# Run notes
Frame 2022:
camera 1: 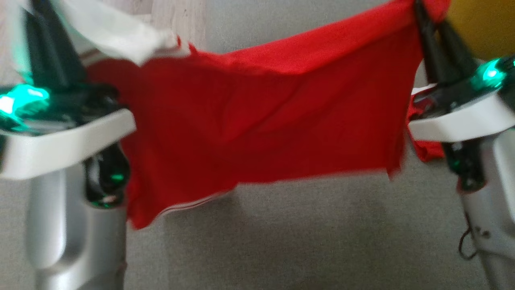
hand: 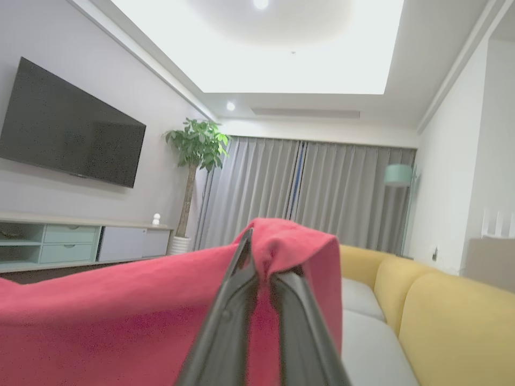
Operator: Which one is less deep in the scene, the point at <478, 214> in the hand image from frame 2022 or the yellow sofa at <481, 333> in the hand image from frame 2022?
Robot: the yellow sofa at <481, 333> in the hand image from frame 2022
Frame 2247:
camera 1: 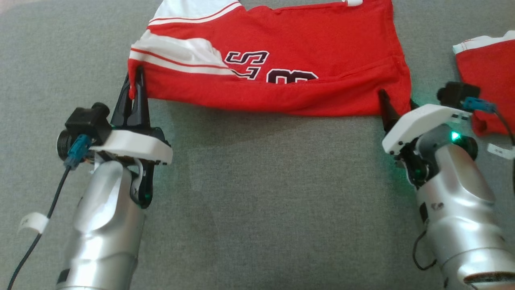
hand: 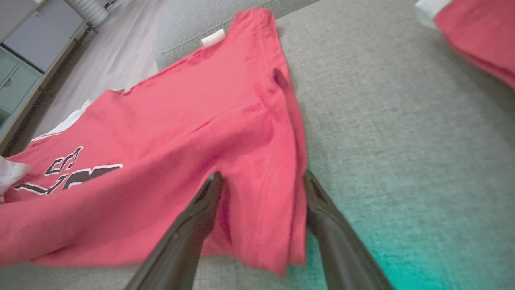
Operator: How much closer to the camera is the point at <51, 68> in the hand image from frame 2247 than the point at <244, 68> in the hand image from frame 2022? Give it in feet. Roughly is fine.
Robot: 5 feet
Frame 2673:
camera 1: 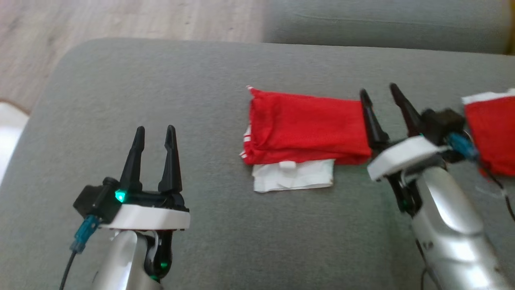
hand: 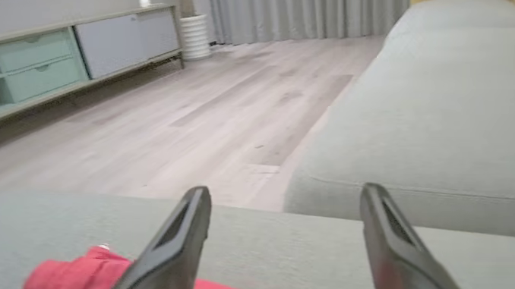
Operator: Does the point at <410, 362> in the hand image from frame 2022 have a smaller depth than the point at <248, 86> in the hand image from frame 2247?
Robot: nope
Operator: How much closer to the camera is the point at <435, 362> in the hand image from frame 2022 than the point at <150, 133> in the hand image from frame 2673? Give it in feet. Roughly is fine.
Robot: 3 feet
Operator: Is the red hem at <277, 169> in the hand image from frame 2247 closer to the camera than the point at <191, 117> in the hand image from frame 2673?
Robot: yep
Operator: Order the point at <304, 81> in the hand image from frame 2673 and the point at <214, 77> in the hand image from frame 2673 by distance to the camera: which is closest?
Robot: the point at <304, 81> in the hand image from frame 2673
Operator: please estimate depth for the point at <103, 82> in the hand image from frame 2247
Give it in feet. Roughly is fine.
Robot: 5 feet
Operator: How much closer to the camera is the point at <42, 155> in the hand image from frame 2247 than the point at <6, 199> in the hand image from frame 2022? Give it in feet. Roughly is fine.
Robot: 5 feet
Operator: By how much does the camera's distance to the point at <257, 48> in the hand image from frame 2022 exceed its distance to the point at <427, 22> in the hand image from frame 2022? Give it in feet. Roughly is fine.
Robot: 3 feet
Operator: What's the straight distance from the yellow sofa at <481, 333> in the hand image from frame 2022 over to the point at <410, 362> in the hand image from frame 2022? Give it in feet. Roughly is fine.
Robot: 2 feet
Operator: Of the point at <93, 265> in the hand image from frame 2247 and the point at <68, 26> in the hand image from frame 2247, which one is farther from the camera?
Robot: the point at <68, 26> in the hand image from frame 2247
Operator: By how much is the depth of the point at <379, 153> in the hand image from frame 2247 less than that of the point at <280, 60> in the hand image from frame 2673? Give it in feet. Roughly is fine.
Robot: 9 feet
